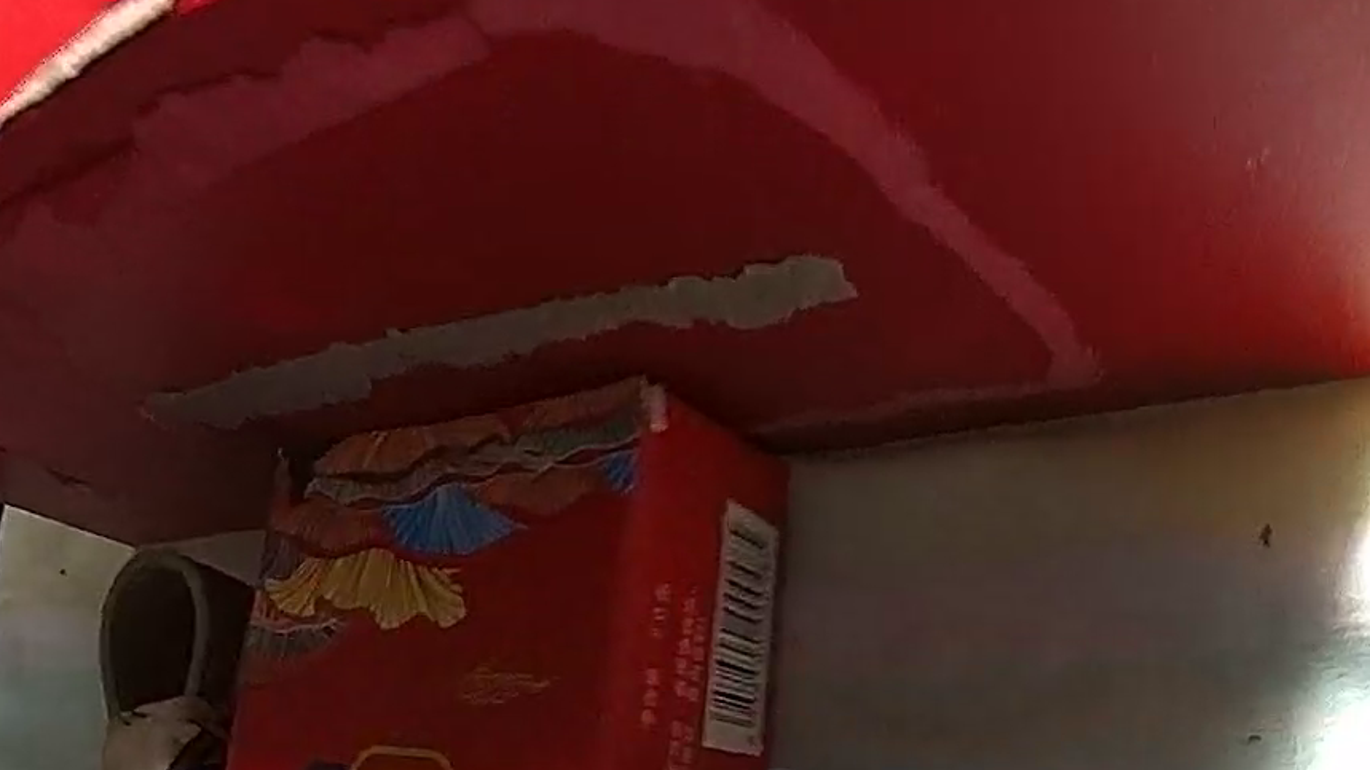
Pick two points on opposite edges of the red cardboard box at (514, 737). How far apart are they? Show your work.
Real size ~ 8.3 cm
Edges: (235, 716), (760, 757)
Size in the image = sqrt((760 - 235)**2 + (757 - 716)**2) = 527 px
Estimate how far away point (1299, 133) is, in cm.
9.4
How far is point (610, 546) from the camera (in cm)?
15.7
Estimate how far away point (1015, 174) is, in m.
0.109
